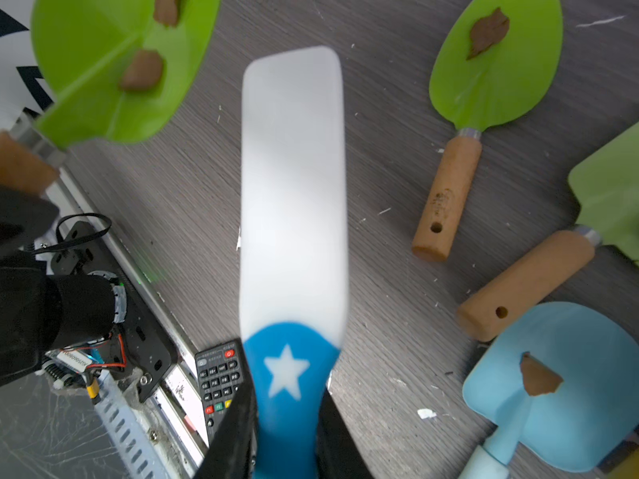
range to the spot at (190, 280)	25.1 cm
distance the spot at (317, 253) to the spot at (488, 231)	16.6 cm
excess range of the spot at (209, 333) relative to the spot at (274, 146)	15.1 cm
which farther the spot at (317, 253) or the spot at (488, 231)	the spot at (488, 231)
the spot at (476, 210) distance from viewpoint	20.4 cm
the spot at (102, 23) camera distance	9.8 cm
